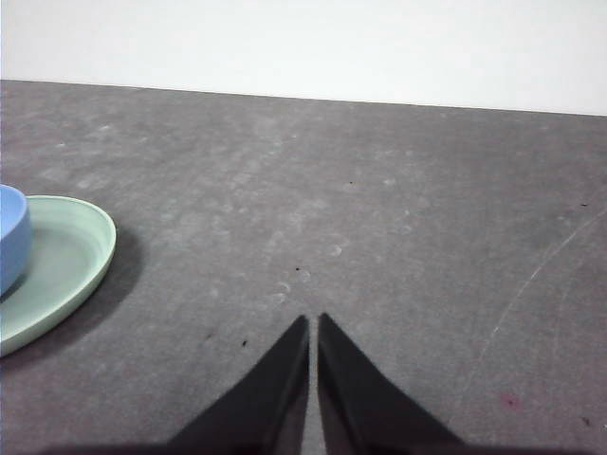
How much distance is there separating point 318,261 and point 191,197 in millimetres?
169

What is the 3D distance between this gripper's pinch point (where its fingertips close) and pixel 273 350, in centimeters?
2.6

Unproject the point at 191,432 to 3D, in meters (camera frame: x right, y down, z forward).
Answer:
(-0.019, 0.034, 0.070)

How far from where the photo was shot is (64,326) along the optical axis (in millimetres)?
288

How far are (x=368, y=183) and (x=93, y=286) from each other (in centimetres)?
28.4

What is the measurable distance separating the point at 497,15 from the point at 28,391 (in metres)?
0.682

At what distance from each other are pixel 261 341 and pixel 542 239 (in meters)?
0.260

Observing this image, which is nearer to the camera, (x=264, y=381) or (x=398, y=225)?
(x=264, y=381)

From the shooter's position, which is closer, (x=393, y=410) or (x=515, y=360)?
(x=393, y=410)

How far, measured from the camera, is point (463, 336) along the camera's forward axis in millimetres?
279

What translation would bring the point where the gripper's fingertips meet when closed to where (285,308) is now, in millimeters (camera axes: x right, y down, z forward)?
(-19, 29, 178)

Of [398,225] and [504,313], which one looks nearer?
[504,313]

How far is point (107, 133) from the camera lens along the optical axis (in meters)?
0.598

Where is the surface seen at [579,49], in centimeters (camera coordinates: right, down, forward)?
(38.0, -25.0, 60.4)

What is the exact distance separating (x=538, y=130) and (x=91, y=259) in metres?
0.570

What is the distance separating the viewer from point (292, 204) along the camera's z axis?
1.401 feet

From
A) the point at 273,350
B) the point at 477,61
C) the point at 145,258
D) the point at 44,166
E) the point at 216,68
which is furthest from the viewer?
the point at 216,68

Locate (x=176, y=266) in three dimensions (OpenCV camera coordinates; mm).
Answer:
(-107, 33, 342)

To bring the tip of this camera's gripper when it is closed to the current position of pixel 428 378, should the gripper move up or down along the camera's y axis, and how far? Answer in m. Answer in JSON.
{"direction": "down", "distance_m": 0.060}

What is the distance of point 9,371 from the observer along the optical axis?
25.7 cm

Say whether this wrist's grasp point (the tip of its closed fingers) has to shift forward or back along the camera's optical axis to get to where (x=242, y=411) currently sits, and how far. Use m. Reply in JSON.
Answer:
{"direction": "back", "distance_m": 0.048}

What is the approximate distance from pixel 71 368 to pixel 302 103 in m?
0.546

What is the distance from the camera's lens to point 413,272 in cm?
33.4

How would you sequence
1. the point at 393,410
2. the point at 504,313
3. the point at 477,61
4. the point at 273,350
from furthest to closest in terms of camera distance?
1. the point at 477,61
2. the point at 504,313
3. the point at 273,350
4. the point at 393,410

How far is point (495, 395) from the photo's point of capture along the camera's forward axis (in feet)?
0.794

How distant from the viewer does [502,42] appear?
0.622m

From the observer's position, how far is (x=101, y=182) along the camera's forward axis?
0.472 metres
